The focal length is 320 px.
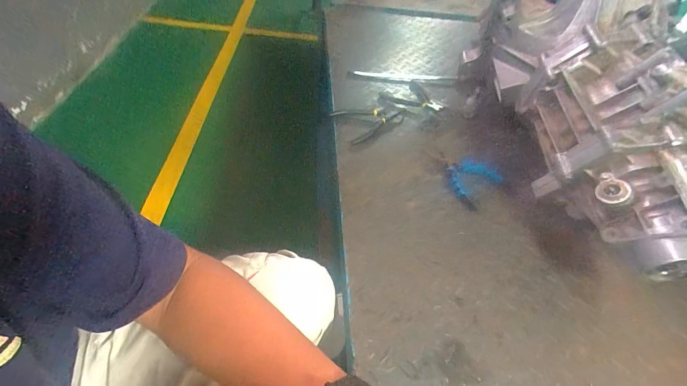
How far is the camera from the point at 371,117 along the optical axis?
62.9 cm

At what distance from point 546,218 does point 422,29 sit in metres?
0.612

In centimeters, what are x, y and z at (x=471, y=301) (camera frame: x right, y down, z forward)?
(16.7, 14.2, 41.6)

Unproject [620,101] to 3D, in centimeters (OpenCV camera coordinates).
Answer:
(38.0, -12.5, 43.6)

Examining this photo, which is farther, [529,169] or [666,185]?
[529,169]

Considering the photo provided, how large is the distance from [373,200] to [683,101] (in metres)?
0.392

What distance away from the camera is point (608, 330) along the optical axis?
408 mm

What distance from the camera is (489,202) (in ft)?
1.691

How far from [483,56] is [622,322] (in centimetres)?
51.7

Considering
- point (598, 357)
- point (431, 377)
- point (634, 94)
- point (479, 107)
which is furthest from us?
point (479, 107)

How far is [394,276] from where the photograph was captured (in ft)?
1.377

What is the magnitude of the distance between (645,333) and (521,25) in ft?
1.622

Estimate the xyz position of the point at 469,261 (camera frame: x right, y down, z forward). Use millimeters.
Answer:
(180, 98, 455)

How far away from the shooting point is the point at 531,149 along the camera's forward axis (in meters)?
0.568

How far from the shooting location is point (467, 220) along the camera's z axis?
494 millimetres

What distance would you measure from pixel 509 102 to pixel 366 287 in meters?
0.458

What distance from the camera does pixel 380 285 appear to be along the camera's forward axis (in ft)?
1.344

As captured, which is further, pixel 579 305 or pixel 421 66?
pixel 421 66

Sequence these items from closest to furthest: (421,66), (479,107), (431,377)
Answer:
(431,377)
(479,107)
(421,66)

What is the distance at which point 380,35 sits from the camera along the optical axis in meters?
0.818

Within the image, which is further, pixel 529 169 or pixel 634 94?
pixel 529 169

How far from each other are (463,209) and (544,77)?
0.823ft

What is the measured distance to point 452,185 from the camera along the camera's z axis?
0.525m
